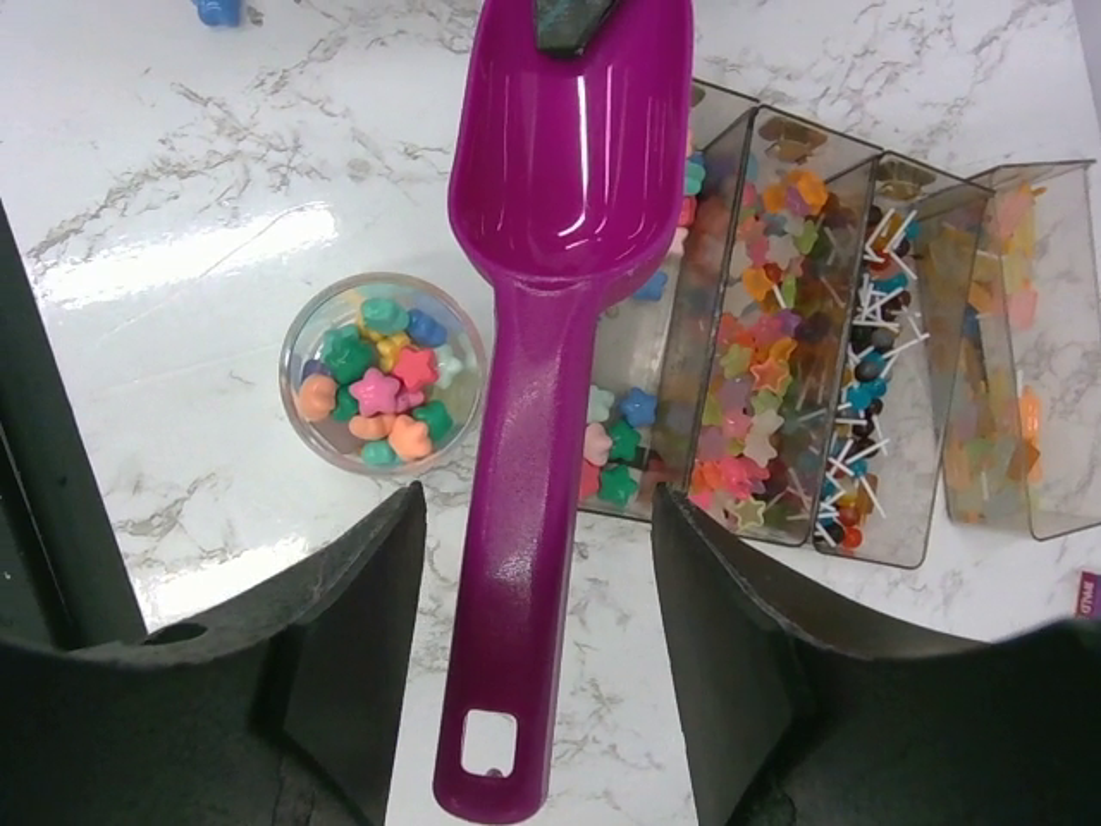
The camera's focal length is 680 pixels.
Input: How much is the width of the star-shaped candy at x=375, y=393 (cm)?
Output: 2.3 centimetres.
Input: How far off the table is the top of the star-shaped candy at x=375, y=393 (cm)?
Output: 4.0 centimetres.
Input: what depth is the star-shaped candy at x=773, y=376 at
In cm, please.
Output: 40.6 centimetres.
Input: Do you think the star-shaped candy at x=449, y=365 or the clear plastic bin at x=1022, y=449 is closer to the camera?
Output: The star-shaped candy.
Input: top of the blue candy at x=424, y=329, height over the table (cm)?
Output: 2.9 centimetres.
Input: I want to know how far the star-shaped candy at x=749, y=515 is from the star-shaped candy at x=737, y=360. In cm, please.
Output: 9.3 centimetres.
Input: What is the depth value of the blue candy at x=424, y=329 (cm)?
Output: 34.5 centimetres.
